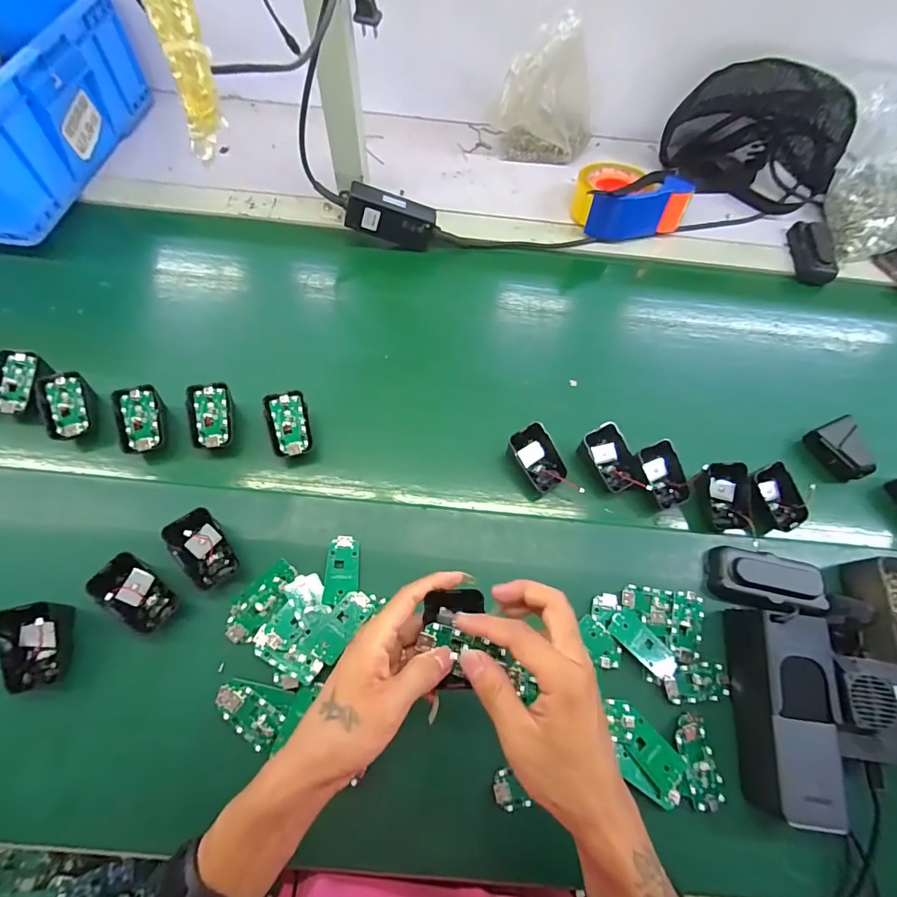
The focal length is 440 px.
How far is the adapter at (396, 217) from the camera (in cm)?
59.4
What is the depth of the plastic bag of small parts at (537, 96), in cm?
66.1
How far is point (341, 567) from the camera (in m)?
0.423
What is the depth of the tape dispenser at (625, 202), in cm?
64.5
